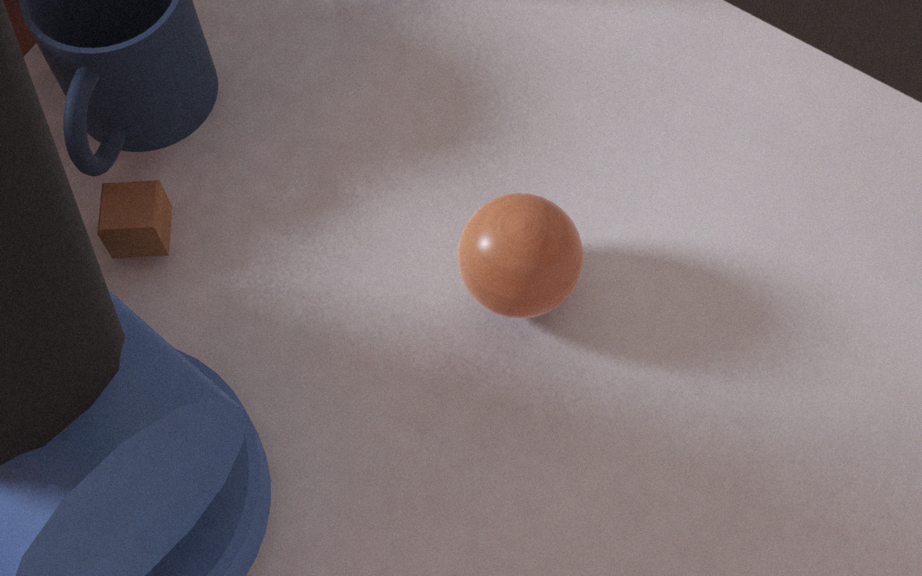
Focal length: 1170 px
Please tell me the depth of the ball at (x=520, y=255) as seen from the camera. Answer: It's roughly 49.9 cm from the lens.
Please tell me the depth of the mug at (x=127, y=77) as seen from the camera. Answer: It's roughly 53.6 cm from the lens.
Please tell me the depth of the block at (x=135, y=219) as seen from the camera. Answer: It's roughly 54.1 cm from the lens.
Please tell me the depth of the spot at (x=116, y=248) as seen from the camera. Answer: It's roughly 55.2 cm from the lens.
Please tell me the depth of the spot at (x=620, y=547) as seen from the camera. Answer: It's roughly 49.7 cm from the lens.
